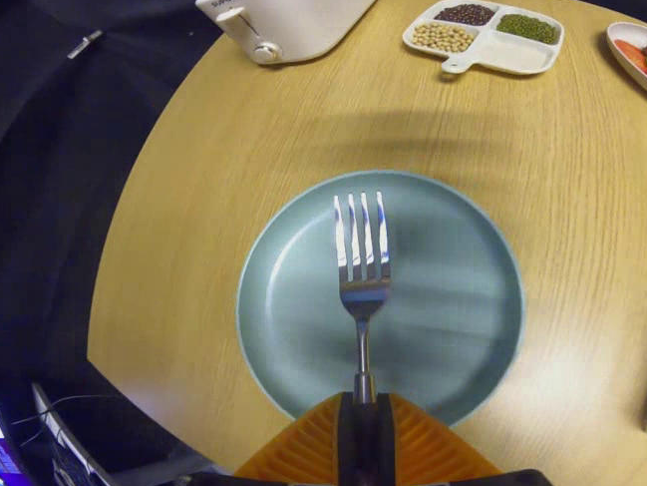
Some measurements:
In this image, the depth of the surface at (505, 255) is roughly 18.5 centimetres.
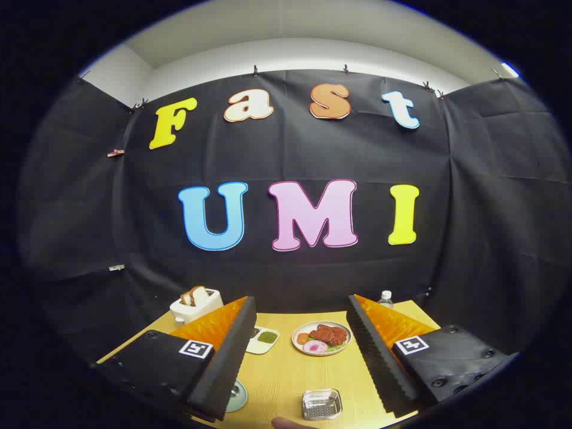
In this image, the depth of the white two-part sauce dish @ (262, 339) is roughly 53.9 centimetres.
